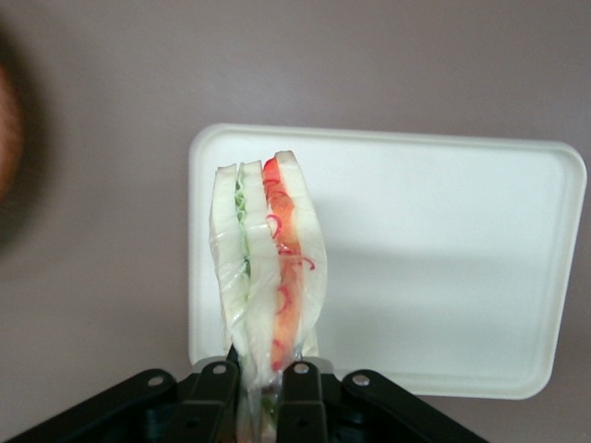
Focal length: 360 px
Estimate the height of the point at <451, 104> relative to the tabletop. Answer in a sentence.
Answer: It's 0mm up.
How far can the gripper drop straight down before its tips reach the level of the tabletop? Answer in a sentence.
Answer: The drop is 203mm.
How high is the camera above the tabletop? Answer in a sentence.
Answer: The camera is at 356mm.
